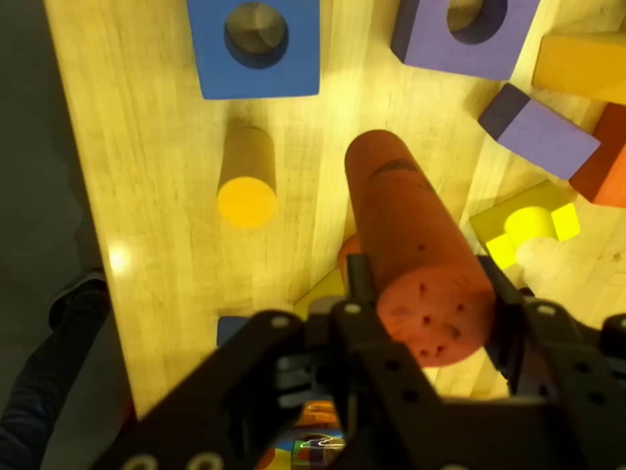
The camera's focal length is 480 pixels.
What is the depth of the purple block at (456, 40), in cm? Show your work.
Physical size ~ 8.3 cm
Opposite edges: (392, 40), (524, 40)
Apparent size = 524 - 392 = 132 px
Depth = focal length * physical size / apparent size = 480 * 8.3 / 132 = 30.2 cm
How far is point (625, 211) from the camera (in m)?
0.448
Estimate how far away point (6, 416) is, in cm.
110.2
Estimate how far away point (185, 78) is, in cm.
32.5
